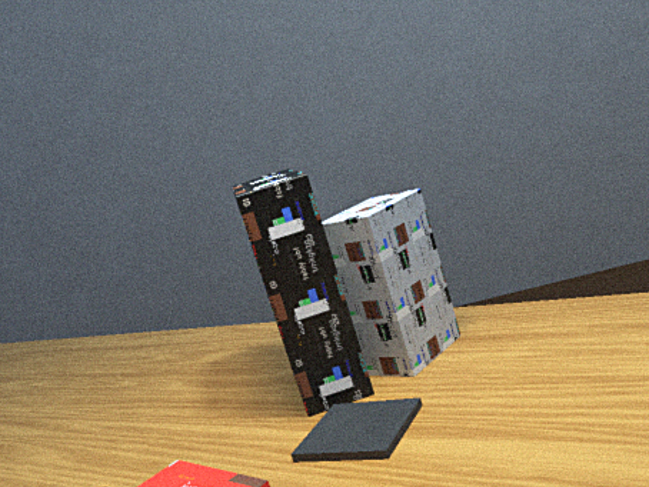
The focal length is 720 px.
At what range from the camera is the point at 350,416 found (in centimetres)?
61.3

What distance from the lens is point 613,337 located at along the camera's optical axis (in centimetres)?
63.0

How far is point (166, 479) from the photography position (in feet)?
1.512

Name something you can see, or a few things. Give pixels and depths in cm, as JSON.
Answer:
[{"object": "tile", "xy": [358, 432], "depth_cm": 57.9}, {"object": "box", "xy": [393, 283], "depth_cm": 66.6}]

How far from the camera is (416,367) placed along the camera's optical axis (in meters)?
0.678

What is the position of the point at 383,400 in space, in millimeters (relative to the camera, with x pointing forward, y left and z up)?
(625, -52, -138)

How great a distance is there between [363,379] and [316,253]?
0.126 meters

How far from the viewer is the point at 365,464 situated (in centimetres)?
53.9

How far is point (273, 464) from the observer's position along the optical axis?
58.3 cm

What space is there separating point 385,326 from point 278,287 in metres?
0.114

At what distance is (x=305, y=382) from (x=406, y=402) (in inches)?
3.84

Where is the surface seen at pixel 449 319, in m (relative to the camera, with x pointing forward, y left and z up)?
(0.731, -0.127, -0.077)

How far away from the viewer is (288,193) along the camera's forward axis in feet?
2.051

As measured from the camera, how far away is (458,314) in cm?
81.3
